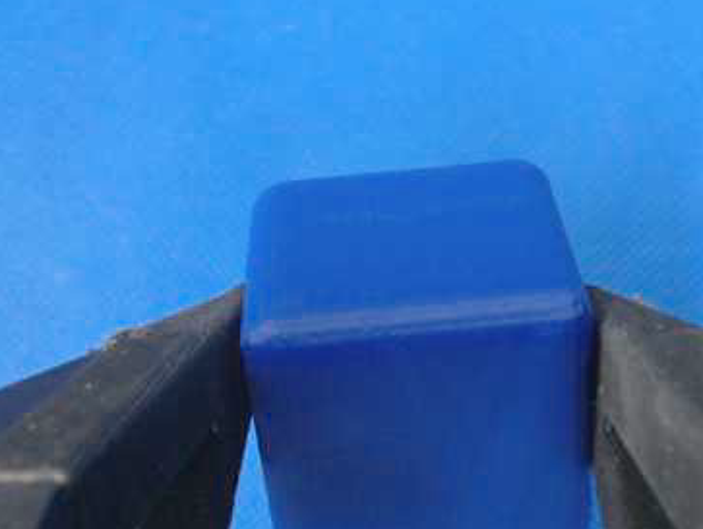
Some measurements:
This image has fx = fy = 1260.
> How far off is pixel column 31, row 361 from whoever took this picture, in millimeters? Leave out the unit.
206
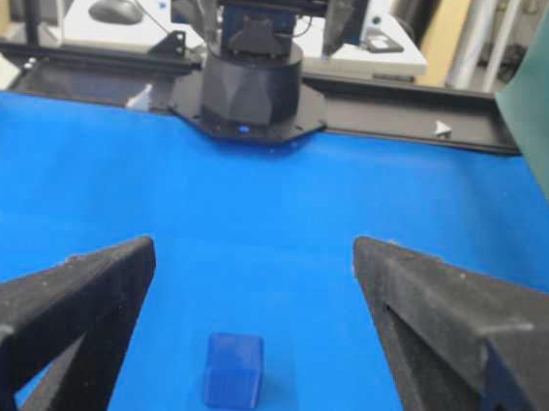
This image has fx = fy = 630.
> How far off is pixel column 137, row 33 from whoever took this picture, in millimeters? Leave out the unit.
1075
